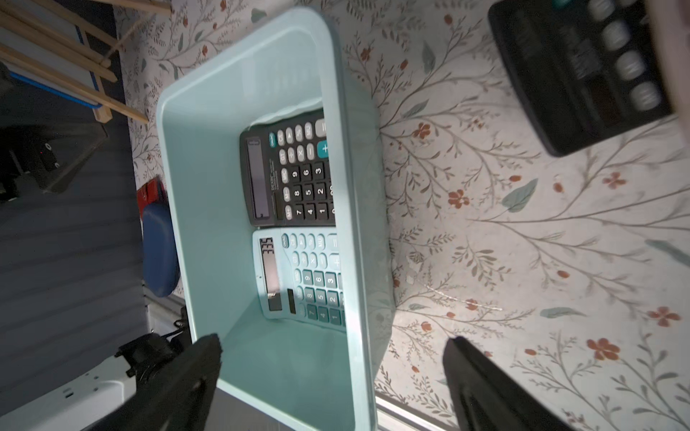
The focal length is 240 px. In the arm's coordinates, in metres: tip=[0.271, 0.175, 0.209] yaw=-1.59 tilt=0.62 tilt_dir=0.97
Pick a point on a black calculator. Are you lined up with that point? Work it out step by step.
Black calculator: pixel (576, 48)
Where the gripper would land if it went straight down: (430, 238)
Offset right in the image ~ 0.096 m
Offset up in the image ~ 0.149 m
Image right, in the arm's axes = (cos(yaw), sin(yaw)) = (cos(-1.59), sin(-1.59)) = (-0.019, -1.000)
Image up, in the arm's axes = (-sin(yaw), cos(yaw)) = (1.000, -0.019)
Move = offset right * image right + offset up * image up = 0.096 * (-0.019, -1.000) + 0.149 * (1.000, -0.019) = (0.147, -0.099) m
Target = tip + move = (0.271, 0.175) + (0.147, -0.099) = (0.418, 0.076) m
Length of the move = sqrt(0.147**2 + (-0.099)**2) = 0.177 m
Lined up (within 0.02 m)? 0.177 >= 0.02, so no
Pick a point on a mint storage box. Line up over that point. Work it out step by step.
Mint storage box: pixel (300, 370)
Where the gripper would land if it went straight down: (430, 238)
Offset right in the image ~ -0.100 m
Offset up in the image ~ -0.122 m
Image right, in the arm's axes = (cos(yaw), sin(yaw)) = (cos(-1.59), sin(-1.59)) = (-0.019, -1.000)
Image up, in the arm's axes = (-sin(yaw), cos(yaw)) = (1.000, -0.019)
Move = offset right * image right + offset up * image up = -0.100 * (-0.019, -1.000) + (-0.122) * (1.000, -0.019) = (-0.120, 0.102) m
Target = tip + move = (0.271, 0.175) + (-0.120, 0.102) = (0.151, 0.277) m
Length of the move = sqrt((-0.120)**2 + 0.102**2) = 0.157 m
Already lined up (within 0.02 m)? 0.157 >= 0.02, so no
